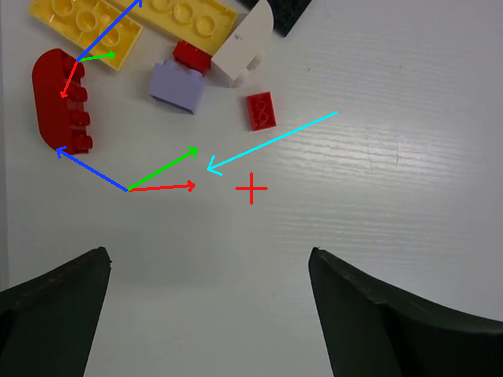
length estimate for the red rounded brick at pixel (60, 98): 6.2 centimeters
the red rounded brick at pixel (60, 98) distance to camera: 21.2 centimeters
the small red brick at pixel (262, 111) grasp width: 1.7 centimeters
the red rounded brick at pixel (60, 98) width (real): 3.2 centimeters
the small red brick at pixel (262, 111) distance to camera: 24.1 centimeters
